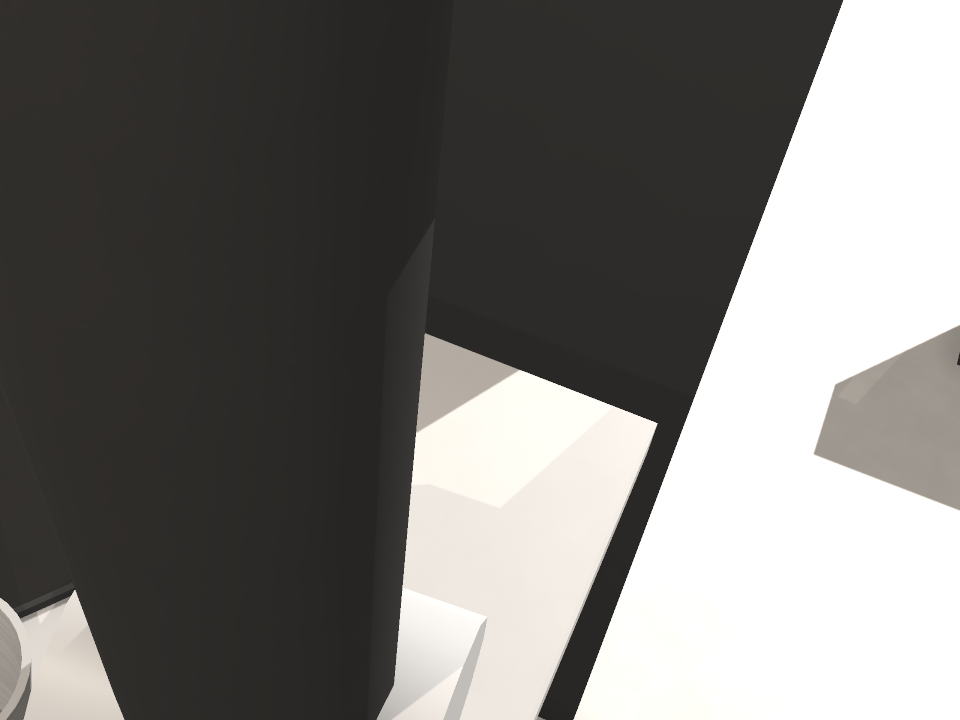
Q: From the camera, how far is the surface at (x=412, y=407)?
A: 0.280 meters
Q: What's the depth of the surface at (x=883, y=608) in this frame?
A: 1.468 meters
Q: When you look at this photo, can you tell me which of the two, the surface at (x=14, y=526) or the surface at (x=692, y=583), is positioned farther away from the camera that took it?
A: The surface at (x=692, y=583)
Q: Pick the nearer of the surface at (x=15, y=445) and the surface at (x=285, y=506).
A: The surface at (x=285, y=506)
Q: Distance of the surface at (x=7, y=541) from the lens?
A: 0.637 meters
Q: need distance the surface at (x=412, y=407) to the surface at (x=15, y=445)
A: 0.442 meters
